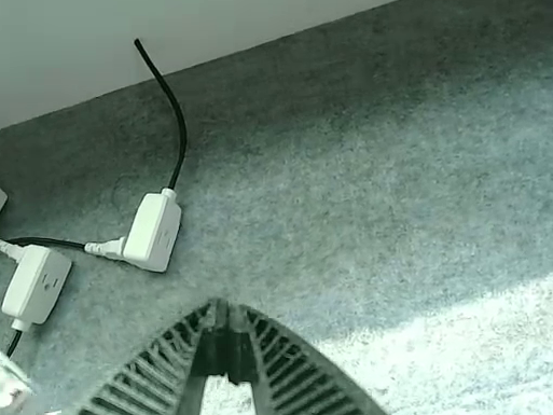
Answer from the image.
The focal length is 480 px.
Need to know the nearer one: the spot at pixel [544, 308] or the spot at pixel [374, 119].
The spot at pixel [544, 308].

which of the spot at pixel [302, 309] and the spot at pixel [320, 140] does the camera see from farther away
The spot at pixel [320, 140].

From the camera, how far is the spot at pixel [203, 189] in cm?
36.4 centimeters.

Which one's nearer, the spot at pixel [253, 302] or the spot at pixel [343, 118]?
The spot at pixel [253, 302].

